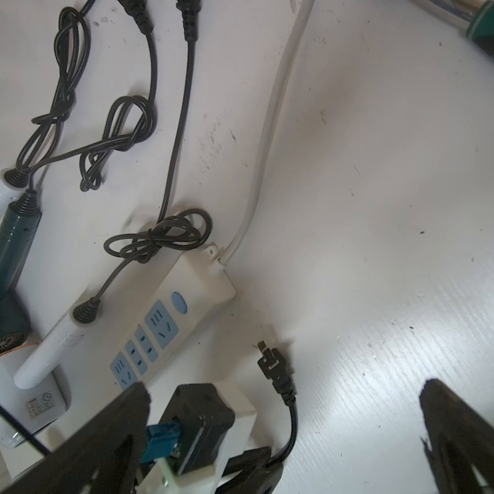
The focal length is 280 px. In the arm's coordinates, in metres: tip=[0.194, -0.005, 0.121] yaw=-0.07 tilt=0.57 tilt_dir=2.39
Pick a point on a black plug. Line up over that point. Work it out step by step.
Black plug: pixel (272, 366)
Going straight down, the gripper lands at: (353, 300)
Offset right in the picture ≈ -0.061 m
Offset up in the picture ≈ -0.058 m
Picture right, in the arm's axes = (cos(yaw), sin(yaw)) = (cos(-0.07), sin(-0.07)) = (0.998, -0.070)
Picture up, in the arm's axes = (-sin(yaw), cos(yaw)) = (0.070, 0.998)
Move = offset right × picture right + offset up × picture up = -0.061 × (0.998, -0.070) + (-0.058) × (0.070, 0.998) = (-0.065, -0.054) m
New position = tip + move = (0.194, -0.005) + (-0.065, -0.054) = (0.129, -0.059) m
Length of the move = √((-0.065)² + (-0.054)²) = 0.085 m
Already lined up (within 0.02 m)? 0.085 ≥ 0.02, so no
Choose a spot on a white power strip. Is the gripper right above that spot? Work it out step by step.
White power strip: pixel (193, 294)
Going straight down, the gripper lands at: (353, 300)
Offset right in the picture ≈ -0.128 m
Offset up in the picture ≈ -0.007 m, ignoring height (the point only appears above the landing spot because of the viewpoint)
Picture right, in the arm's axes = (cos(yaw), sin(yaw)) = (cos(-0.07), sin(-0.07)) = (0.998, -0.070)
Picture up, in the arm's axes = (-sin(yaw), cos(yaw)) = (0.070, 0.998)
Move = offset right × picture right + offset up × picture up = -0.128 × (0.998, -0.070) + (-0.007) × (0.070, 0.998) = (-0.128, 0.002) m
New position = tip + move = (0.194, -0.005) + (-0.128, 0.002) = (0.066, -0.003) m
Length of the move = √((-0.128)² + 0.002²) = 0.128 m
Lined up (within 0.02 m)? 0.128 ≥ 0.02, so no
